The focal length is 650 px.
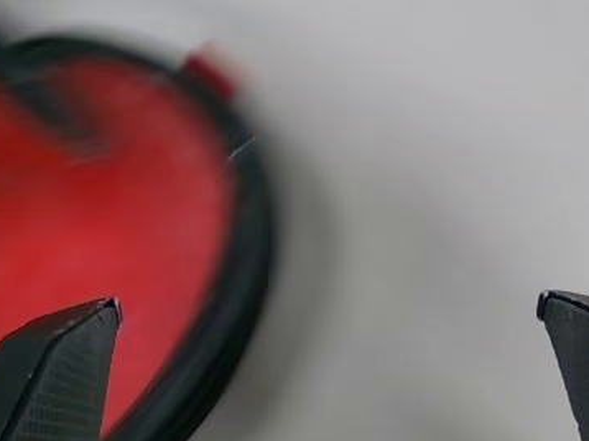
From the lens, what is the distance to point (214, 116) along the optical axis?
213 millimetres

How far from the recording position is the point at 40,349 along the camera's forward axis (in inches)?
2.89

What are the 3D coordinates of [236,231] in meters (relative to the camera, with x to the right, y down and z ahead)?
(-0.017, 0.003, 0.192)

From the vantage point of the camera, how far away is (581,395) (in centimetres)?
9.3

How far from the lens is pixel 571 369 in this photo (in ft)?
0.32

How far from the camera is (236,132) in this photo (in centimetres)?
21.1

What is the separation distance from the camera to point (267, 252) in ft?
0.65

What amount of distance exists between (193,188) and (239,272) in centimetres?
3.1

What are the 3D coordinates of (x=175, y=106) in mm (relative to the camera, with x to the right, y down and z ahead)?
(-39, -37, 213)

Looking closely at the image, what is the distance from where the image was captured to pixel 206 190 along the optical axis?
0.20m

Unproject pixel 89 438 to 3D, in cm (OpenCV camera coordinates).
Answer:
(-2.8, 3.0, 8.5)

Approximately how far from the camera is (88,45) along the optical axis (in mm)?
226

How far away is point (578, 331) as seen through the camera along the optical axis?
95 mm
